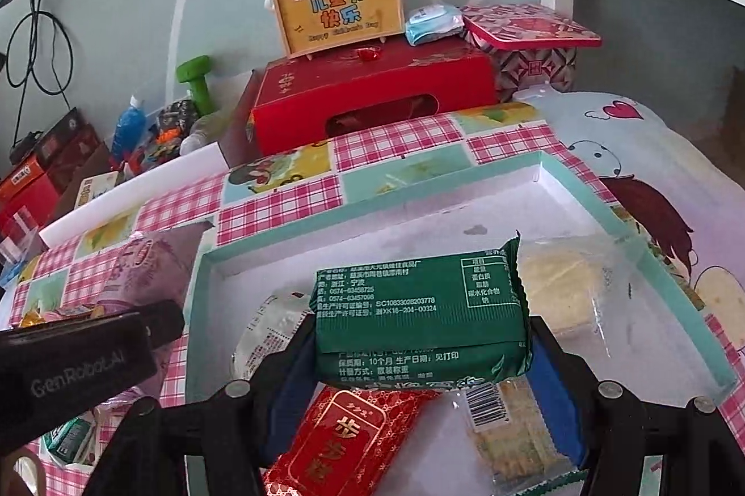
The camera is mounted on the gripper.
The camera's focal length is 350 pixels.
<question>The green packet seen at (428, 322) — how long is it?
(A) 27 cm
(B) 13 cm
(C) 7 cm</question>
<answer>(C)</answer>
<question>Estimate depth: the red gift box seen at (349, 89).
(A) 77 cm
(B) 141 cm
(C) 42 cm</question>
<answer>(C)</answer>
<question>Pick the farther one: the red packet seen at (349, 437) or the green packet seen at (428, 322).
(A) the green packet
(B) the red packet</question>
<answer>(B)</answer>
